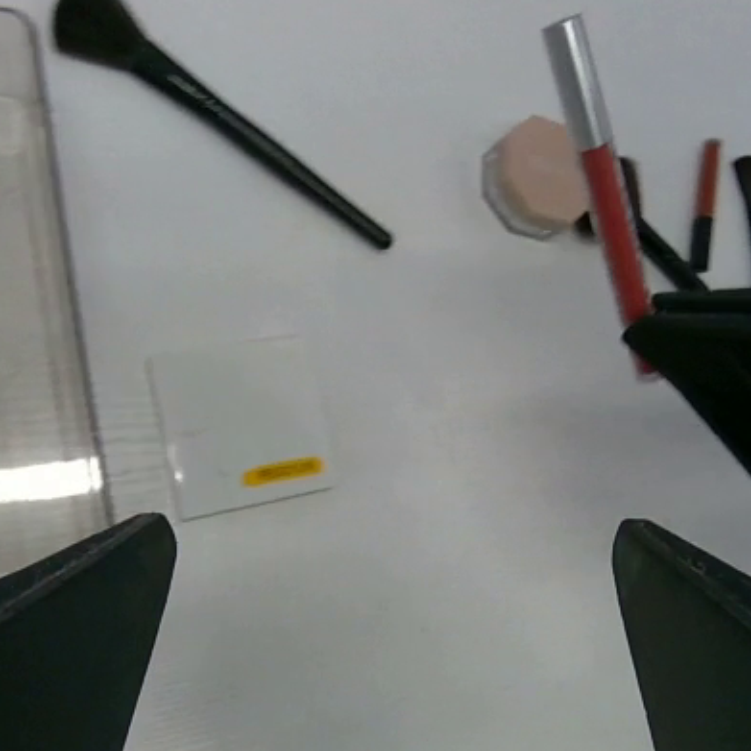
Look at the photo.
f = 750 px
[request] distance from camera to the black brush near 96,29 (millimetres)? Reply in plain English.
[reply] About 342 mm from the camera.
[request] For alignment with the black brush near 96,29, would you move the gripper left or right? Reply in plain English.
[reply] Left, I think.
